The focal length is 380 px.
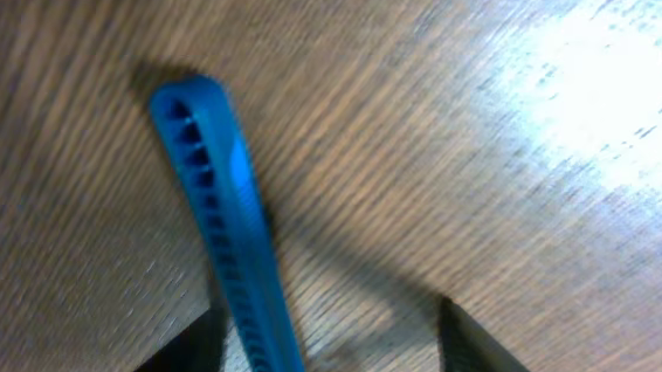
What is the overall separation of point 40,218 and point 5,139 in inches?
0.72

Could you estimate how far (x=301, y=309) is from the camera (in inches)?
3.71

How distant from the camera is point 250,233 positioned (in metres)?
0.074

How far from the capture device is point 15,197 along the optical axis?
0.258ft

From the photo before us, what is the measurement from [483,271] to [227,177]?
0.207ft

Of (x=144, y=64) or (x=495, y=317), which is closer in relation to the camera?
(x=144, y=64)

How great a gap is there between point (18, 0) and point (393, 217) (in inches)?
3.16

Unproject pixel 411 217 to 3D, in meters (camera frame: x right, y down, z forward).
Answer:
(0.017, 0.007, 0.084)

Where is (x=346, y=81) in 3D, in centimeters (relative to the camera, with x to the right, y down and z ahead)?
(0.3, -1.9, 7.1)

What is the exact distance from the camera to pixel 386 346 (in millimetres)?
101

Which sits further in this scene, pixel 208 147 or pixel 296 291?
pixel 296 291

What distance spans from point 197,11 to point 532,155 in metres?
0.070

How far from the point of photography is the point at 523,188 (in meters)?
0.081

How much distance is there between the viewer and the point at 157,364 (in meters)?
0.065

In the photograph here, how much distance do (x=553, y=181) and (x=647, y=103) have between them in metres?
0.021

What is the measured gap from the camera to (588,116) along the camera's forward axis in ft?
0.246

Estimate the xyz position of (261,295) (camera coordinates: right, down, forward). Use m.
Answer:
(-0.015, 0.023, 0.080)

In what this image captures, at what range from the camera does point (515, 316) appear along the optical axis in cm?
9.7

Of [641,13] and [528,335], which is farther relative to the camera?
[528,335]

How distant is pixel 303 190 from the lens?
0.080 metres
